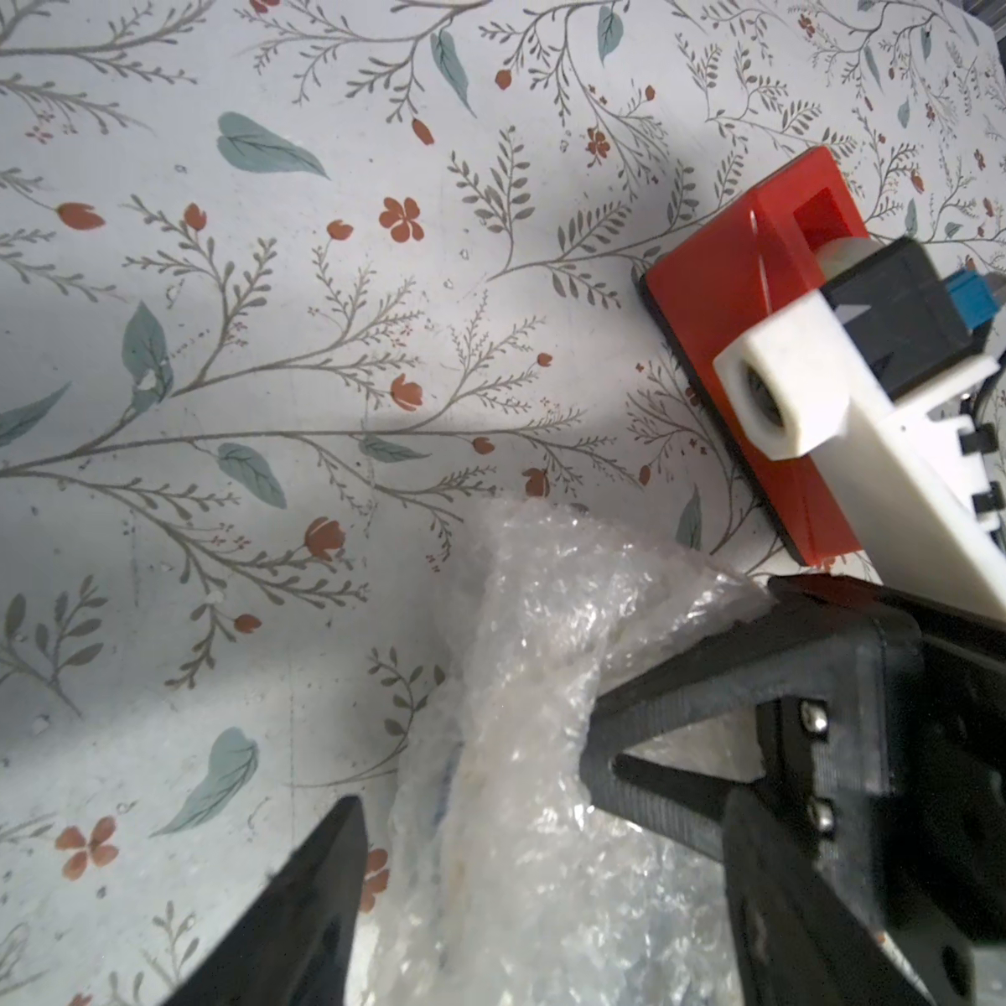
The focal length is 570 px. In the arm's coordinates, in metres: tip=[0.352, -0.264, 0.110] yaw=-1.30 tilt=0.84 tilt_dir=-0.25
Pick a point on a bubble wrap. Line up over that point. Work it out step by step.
Bubble wrap: at (545, 903)
Where the gripper would land: (395, 742)
Gap right in the picture ~ 0.020 m
Gap up in the picture ~ -0.027 m
Picture right, in the arm's axes = (cos(yaw), sin(yaw)) = (cos(-1.30), sin(-1.30)) = (0.267, -0.964)
Picture up, in the arm's axes = (-sin(yaw), cos(yaw)) = (0.964, 0.267)
Move = gap right * picture right + gap up * picture up = 0.020 * (0.267, -0.964) + (-0.027) * (0.964, 0.267) = (-0.021, -0.026) m
Goal = tip + move = (0.352, -0.264) + (-0.021, -0.026) = (0.331, -0.290) m
Distance to move = sqrt((-0.021)**2 + (-0.026)**2) = 0.033 m
Lined up to begin with (within 0.02 m)? 0.033 >= 0.02, so no
